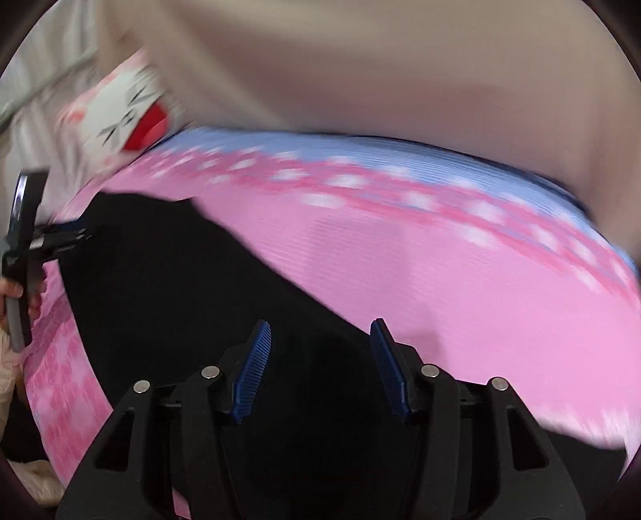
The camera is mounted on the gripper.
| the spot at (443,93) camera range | 239 mm |
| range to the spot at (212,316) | 164 mm |
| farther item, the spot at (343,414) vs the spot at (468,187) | the spot at (468,187) |
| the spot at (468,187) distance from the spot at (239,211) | 342 mm |
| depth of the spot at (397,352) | 84 mm |
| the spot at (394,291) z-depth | 219 mm |
